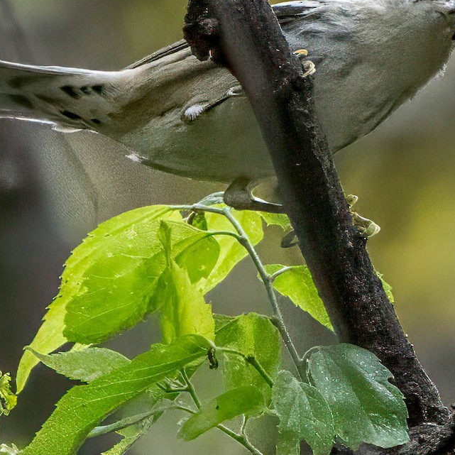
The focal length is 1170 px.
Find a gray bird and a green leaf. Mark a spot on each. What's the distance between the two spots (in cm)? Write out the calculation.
Gray bird: pixel (213, 100), depth ≈ 27.5 cm
Green leaf: pixel (81, 267), depth ≈ 22.0 cm
Offset across the image ≈ 3.9 cm
Depth offset = 27.5 - 22.0 = 5.5 cm
Total distance = sqrt(offset across the image^2 + depth offset^2) = sqrt(3.9^2 + 5.5^2) = 6.7 cm
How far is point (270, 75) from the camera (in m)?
0.208
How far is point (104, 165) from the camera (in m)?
0.371
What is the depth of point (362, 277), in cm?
21.8
